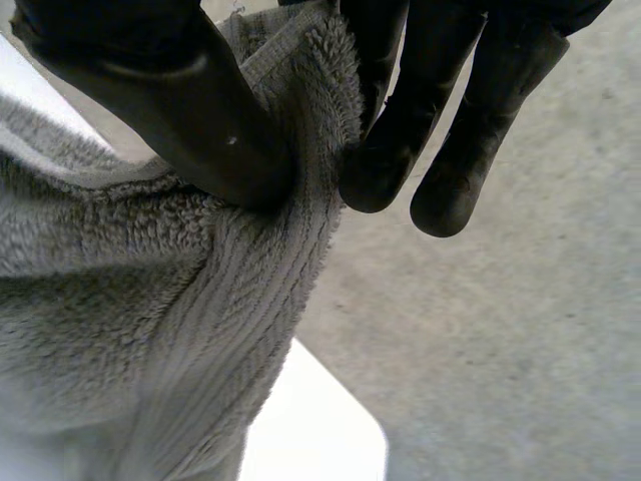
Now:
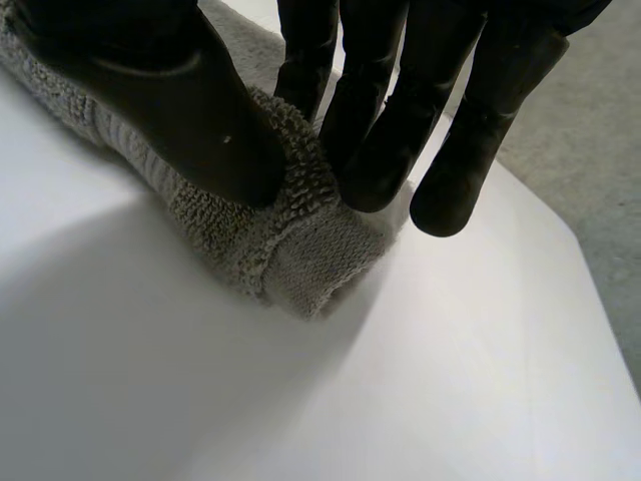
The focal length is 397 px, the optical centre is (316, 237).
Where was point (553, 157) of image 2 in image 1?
[372, 378]
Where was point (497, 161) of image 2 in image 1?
[333, 376]
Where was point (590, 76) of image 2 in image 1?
[390, 326]
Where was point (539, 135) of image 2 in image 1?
[361, 360]
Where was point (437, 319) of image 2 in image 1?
out of view
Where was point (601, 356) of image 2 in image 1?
out of view
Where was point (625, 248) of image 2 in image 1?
[426, 452]
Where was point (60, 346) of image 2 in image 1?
out of view
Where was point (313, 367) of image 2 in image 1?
out of view
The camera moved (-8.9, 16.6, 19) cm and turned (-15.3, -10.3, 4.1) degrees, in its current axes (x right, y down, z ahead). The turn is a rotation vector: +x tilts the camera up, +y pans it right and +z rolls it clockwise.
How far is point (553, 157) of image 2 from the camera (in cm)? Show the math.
In image 1: (372, 378)
Lens distortion: small
Without the rotation = (372, 378) rotated by (15.3, 10.3, -4.1) degrees = (449, 263)
Parallax in y = 263 − 157 = 106 px
Pixels from centre = 263 − 237 = 26 px
Depth = (focal length × move down − pixels from centre × move ahead) / parallax = (397 × 16.6 − 26 × 19) / 106 = (6590.2 − 494) / 106 = 6096.2 / 106 = 57.5 cm
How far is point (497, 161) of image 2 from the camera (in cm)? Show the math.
In image 1: (333, 376)
Lens distortion: small
Without the rotation = (333, 376) rotated by (15.3, 10.3, -4.1) degrees = (409, 263)
Parallax in y = 263 − 161 = 102 px
Pixels from centre = 263 − 237 = 26 px
Depth = (focal length × move down − pixels from centre × move ahead) / parallax = (397 × 16.6 − 26 × 19) / 102 = (6590.2 − 494) / 102 = 6096.2 / 102 = 59.8 cm
